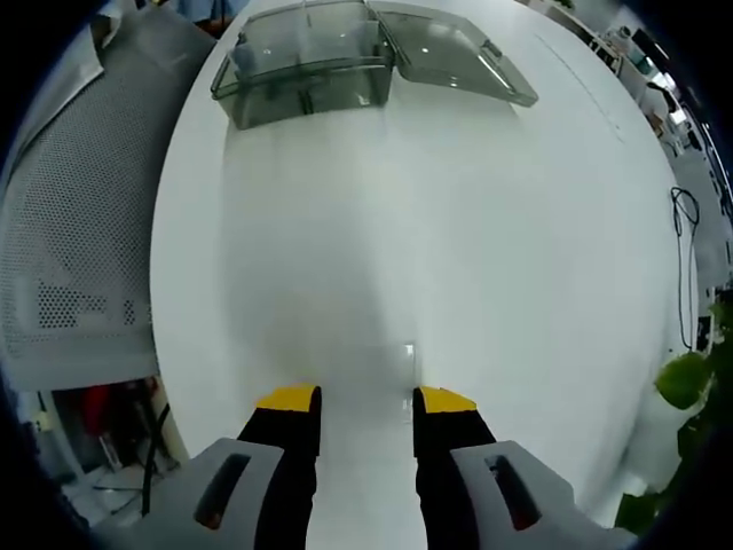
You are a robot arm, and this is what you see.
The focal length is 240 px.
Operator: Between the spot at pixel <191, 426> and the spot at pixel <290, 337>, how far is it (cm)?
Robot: 10.9
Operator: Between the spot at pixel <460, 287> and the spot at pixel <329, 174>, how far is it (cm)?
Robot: 10.0
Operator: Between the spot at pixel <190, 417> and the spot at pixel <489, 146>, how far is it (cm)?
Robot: 28.6
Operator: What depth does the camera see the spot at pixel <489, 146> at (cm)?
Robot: 14.0
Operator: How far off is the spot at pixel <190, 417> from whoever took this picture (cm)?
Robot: 11.3
